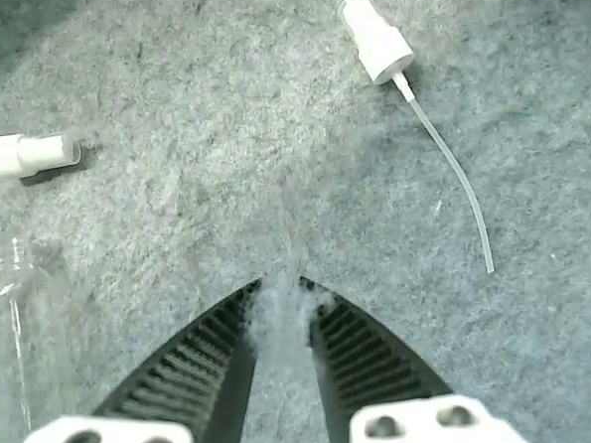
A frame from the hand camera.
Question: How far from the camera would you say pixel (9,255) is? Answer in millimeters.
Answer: Approx. 229 mm.

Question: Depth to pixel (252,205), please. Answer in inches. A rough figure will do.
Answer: Approx. 9 in.

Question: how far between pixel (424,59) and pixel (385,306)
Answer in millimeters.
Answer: Approx. 126 mm.

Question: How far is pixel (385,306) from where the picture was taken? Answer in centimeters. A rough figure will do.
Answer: Approx. 22 cm.

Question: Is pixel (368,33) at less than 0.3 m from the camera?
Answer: Yes.

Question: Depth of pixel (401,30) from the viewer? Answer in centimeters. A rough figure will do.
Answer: Approx. 23 cm.

